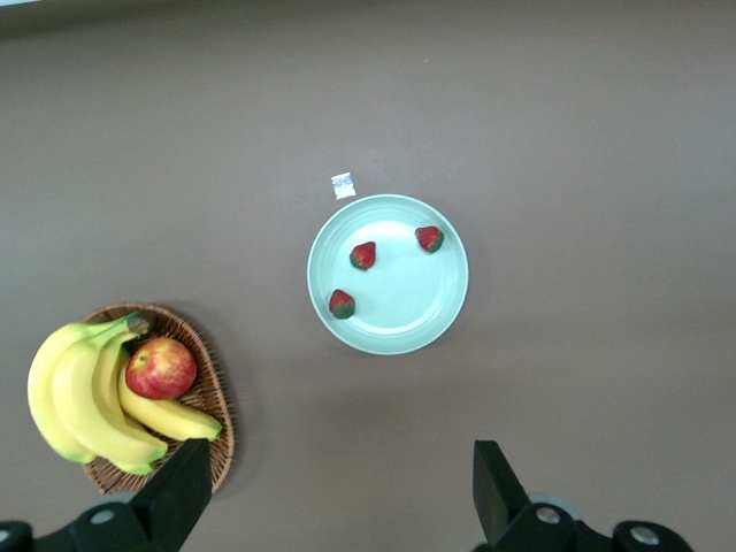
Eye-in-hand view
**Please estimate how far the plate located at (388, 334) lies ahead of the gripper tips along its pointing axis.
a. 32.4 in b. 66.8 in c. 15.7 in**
c

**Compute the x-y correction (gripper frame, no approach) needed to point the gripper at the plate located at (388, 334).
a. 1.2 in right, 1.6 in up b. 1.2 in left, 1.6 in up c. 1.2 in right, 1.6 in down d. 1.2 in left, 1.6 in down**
c

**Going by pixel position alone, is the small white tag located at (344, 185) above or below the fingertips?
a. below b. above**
b

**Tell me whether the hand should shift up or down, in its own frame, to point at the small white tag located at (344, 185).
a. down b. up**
b

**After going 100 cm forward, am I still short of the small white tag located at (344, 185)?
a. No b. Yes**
a

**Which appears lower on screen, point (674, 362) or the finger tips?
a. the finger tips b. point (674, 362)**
a

